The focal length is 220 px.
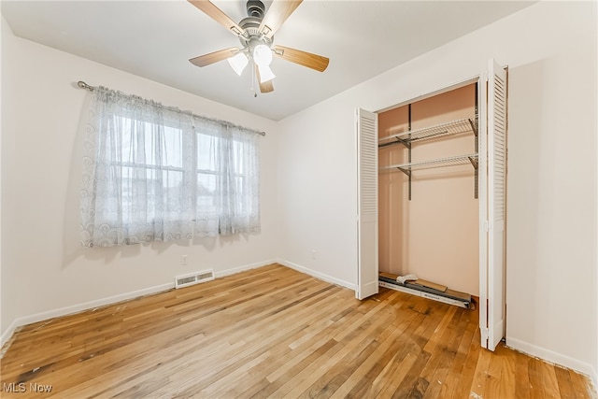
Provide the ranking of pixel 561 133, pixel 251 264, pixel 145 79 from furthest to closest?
pixel 251 264
pixel 145 79
pixel 561 133

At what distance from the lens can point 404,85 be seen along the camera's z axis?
2410mm

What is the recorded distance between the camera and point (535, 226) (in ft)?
5.30

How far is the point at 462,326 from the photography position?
6.47ft

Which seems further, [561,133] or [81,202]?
[81,202]

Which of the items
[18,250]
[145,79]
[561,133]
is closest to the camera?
[561,133]

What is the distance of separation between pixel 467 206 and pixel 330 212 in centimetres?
165

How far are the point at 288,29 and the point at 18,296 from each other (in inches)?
135

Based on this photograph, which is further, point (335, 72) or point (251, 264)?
point (251, 264)

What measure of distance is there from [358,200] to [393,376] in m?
1.59

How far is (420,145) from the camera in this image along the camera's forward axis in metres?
2.90

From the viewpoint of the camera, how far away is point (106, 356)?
162 cm

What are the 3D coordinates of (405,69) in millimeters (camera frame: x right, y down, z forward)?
(1179, -1431, 2389)

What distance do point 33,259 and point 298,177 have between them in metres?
3.16

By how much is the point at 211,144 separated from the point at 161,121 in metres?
0.67

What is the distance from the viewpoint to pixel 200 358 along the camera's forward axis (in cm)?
161

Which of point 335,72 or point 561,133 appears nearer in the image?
point 561,133

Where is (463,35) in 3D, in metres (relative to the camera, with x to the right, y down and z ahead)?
(1.51, -1.50, 1.98)

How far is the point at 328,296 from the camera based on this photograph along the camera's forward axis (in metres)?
2.64

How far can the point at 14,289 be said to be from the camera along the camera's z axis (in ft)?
6.45

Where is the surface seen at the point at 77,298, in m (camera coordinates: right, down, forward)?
(-2.32, 1.03, 2.26)

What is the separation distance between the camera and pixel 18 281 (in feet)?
6.55

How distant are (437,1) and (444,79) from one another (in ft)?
2.29
